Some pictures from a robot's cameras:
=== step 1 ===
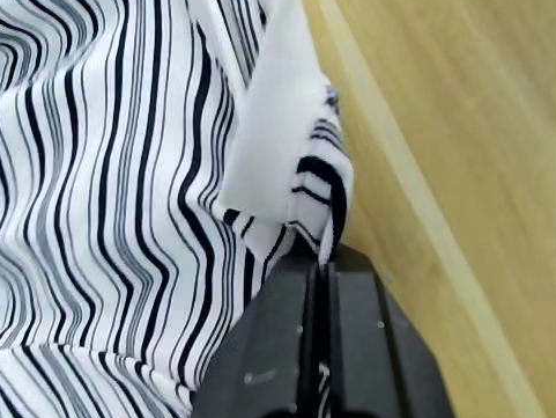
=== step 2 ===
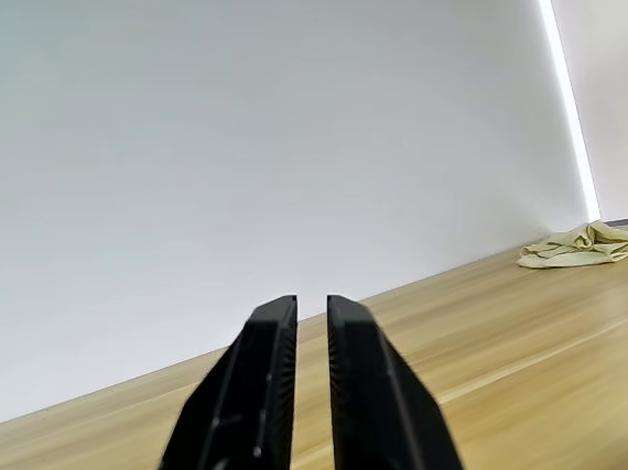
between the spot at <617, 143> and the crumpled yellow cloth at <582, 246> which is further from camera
The spot at <617, 143>.
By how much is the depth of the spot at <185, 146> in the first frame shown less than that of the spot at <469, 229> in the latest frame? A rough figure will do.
70 cm.
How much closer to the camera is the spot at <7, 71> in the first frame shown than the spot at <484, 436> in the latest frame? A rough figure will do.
7 cm.
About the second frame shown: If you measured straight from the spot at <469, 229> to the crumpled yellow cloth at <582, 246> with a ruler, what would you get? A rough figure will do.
22 cm.
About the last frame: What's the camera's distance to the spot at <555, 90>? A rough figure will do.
89 cm.
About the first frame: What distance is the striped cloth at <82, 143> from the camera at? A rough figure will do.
14 cm.
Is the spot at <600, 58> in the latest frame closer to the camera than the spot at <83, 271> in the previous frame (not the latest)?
Nope.
